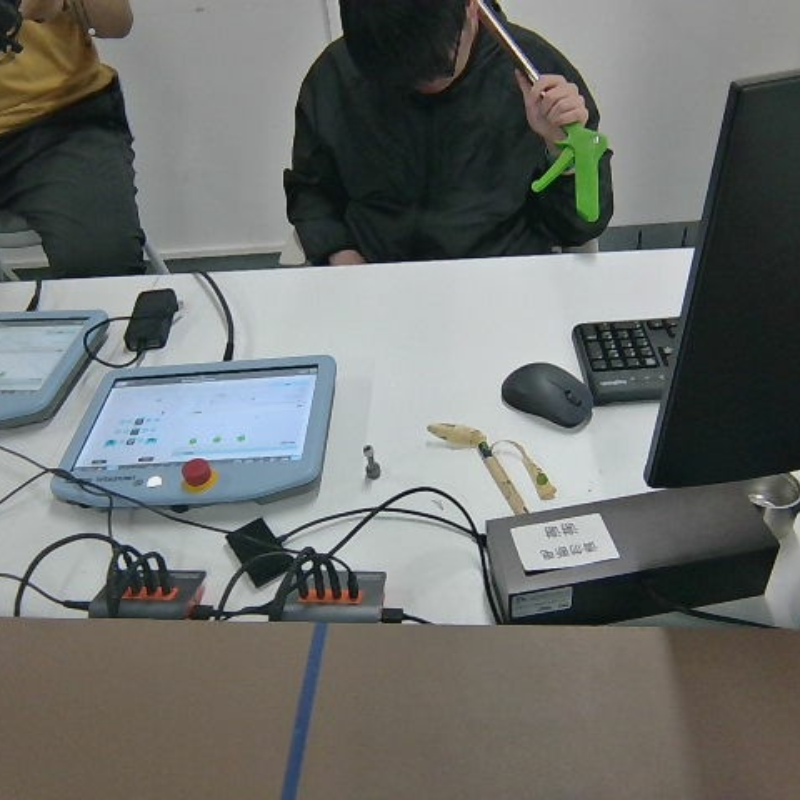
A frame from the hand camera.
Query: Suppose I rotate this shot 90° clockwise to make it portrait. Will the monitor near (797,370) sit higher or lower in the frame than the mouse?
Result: Lower
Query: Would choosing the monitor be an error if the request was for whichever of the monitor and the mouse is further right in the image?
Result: No
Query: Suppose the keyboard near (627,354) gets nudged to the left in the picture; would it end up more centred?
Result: Yes
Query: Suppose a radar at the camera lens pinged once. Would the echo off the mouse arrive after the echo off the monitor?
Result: Yes
